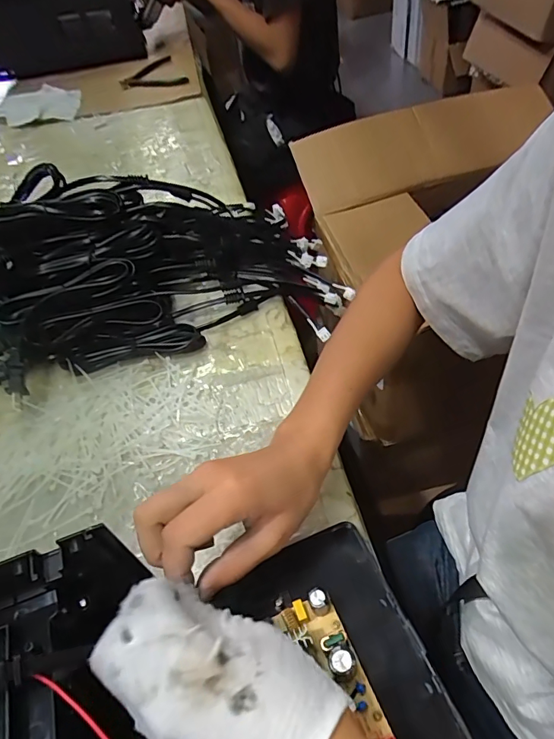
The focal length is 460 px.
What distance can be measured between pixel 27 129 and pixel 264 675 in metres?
1.10

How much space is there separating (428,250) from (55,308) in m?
0.38

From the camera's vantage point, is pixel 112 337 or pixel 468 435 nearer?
pixel 112 337

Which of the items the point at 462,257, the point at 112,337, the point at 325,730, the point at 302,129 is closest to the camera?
the point at 325,730

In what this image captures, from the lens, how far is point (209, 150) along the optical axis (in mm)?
852

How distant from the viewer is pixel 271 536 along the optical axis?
10.73 inches

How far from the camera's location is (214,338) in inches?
20.51

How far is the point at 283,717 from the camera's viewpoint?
0.17m

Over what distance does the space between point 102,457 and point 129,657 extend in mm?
251

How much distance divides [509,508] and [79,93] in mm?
1145

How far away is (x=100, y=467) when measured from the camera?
0.41 metres

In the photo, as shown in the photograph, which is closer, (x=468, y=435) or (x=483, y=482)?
(x=483, y=482)

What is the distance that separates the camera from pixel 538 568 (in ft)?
0.91

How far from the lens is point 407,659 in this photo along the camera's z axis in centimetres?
26.6

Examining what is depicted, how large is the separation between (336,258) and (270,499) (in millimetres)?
513

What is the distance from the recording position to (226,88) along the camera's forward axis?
6.780 feet

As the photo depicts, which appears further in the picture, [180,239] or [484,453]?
[180,239]

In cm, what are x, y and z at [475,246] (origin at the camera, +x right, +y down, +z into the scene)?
(14.2, -8.5, 33.5)

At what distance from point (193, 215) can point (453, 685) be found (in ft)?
1.88

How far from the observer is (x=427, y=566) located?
474mm

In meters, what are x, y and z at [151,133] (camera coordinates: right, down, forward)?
(-0.223, -0.415, 0.915)

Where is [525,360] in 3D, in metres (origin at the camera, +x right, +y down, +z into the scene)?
(0.174, -0.005, 0.315)

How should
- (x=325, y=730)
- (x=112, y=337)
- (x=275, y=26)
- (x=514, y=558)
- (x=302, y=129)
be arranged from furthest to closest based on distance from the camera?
(x=302, y=129)
(x=275, y=26)
(x=112, y=337)
(x=514, y=558)
(x=325, y=730)
